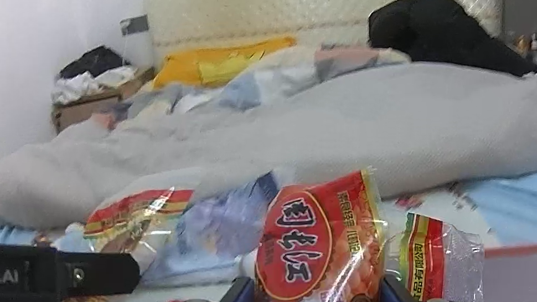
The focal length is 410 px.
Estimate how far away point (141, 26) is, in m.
1.997
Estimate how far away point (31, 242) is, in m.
0.738
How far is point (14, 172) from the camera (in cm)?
77.6
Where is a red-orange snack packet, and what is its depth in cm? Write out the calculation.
Position in the image: (321, 250)
Edges: (255, 264), (383, 269)
Span in the image = sqrt((383 - 255)**2 + (269 - 264)**2) = 128 px
True span ~ 4.5 cm
Distance from the camera = focal length * true span / span in the image = 410 * 4.5 / 128 = 14.4 cm
